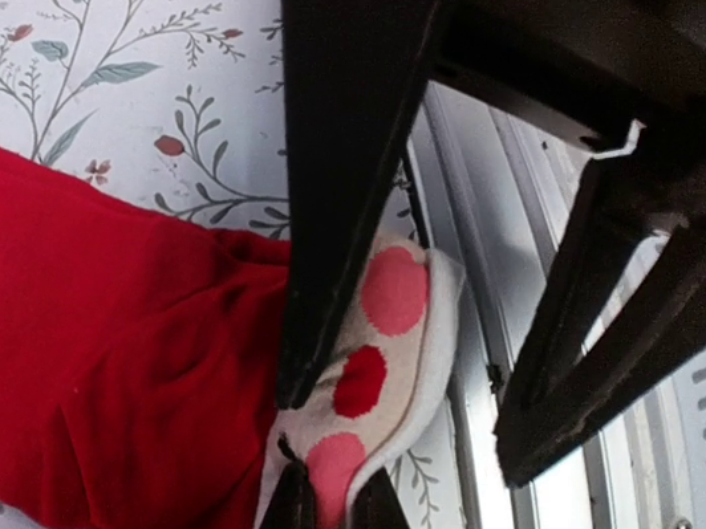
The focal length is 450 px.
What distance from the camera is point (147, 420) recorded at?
0.091m

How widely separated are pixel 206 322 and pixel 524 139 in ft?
0.444

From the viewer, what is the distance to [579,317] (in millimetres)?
89

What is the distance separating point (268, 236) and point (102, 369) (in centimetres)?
5.9

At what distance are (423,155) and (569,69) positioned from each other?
2.93 inches

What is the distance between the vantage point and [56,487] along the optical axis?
0.082m

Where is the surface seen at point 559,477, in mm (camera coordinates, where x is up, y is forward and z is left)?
(-64, 116, -62)

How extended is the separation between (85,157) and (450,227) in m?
0.121

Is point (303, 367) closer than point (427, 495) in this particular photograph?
Yes

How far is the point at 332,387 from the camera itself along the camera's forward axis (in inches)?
3.44

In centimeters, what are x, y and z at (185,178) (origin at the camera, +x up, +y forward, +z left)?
(2.6, 13.0, 5.1)

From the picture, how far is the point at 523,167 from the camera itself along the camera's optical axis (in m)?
0.159

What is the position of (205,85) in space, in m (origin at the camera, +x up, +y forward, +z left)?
(0.064, 0.146, 0.052)

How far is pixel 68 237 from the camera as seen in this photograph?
0.110 m

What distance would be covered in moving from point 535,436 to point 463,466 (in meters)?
0.044

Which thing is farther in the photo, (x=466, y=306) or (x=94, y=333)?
(x=466, y=306)

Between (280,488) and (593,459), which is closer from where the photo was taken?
(280,488)

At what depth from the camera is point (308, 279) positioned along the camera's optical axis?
63mm

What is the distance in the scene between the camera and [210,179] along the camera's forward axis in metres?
0.132

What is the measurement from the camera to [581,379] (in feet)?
0.232

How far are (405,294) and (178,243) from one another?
0.060 metres

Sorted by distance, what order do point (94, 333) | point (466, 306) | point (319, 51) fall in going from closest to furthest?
point (319, 51) → point (94, 333) → point (466, 306)

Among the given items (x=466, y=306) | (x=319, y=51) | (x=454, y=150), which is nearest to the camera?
(x=319, y=51)
